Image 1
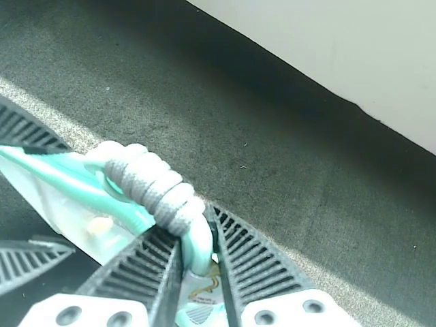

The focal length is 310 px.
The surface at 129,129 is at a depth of 362 millimeters.
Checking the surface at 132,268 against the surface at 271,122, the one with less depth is the surface at 132,268.
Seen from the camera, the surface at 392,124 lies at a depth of 442 millimeters.
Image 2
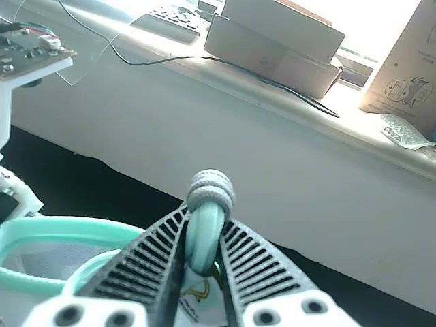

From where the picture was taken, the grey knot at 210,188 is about 114 millimeters away.
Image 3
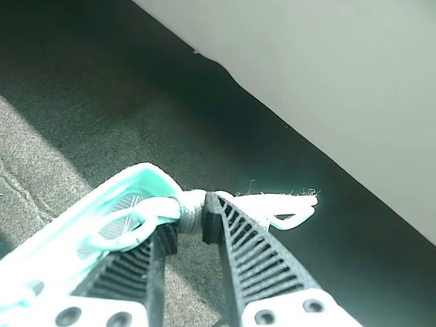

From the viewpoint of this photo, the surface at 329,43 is 264 millimeters away.
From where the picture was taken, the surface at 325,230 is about 260 millimeters away.
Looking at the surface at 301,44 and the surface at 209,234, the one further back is the surface at 301,44.
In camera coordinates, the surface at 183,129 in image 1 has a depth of 380 millimeters.
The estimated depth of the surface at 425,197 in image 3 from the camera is 281 millimeters.
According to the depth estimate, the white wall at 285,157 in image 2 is 459 millimeters from the camera.
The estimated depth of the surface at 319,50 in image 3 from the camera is 271 millimeters.
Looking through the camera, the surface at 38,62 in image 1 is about 365 millimeters away.
